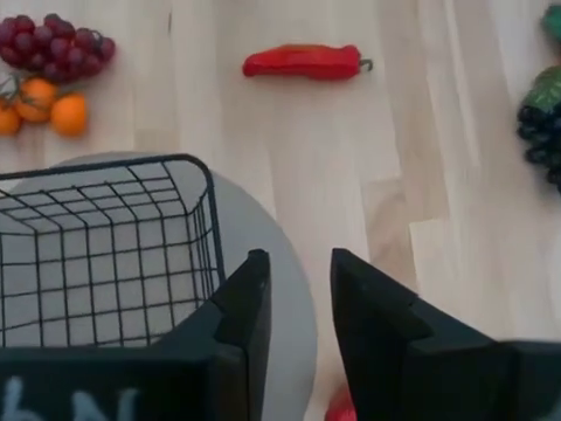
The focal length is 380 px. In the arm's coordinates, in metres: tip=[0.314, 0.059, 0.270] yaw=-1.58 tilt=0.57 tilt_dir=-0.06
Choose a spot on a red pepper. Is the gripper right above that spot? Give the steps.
Red pepper: at (318, 62)
Where the gripper would land: (254, 284)
Gap right in the image ≈ 0.065 m
Gap up in the image ≈ 0.229 m
Image right, in the arm's axes = (cos(yaw), sin(yaw)) = (cos(-1.58), sin(-1.58)) = (-0.009, -1.000)
Image up, in the arm's axes = (-sin(yaw), cos(yaw)) = (1.000, -0.009)
Move = gap right × image right + gap up × image up = 0.065 × (-0.009, -1.000) + 0.229 × (1.000, -0.009) = (0.228, -0.067) m
Goal = tip + move = (0.314, 0.059) + (0.228, -0.067) = (0.542, -0.008) m
Length of the move = √(0.228² + (-0.067)²) = 0.238 m
Lined up (within 0.02 m)? 0.238 ≥ 0.02, so no
